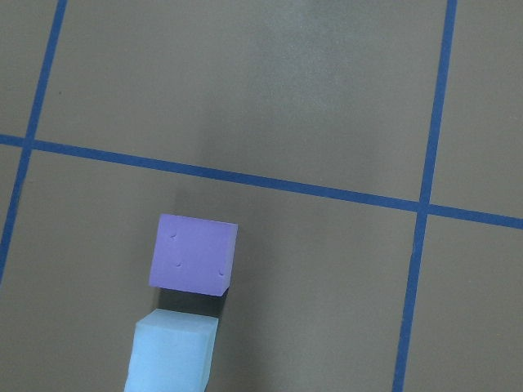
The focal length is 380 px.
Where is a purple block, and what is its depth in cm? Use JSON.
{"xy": [193, 256], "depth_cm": 31.1}
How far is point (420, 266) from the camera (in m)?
0.365
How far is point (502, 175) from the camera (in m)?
0.371
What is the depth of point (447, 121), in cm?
37.6
